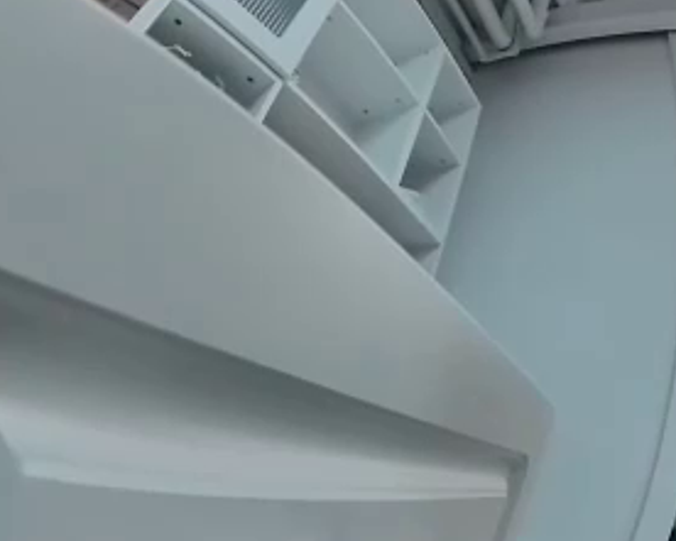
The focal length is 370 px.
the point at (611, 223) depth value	1.21 meters
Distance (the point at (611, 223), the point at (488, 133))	0.83 meters
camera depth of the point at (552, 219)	1.37 meters
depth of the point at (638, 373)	0.91 meters
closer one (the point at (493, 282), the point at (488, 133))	the point at (493, 282)
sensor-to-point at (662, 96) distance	1.31 meters
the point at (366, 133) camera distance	1.23 meters
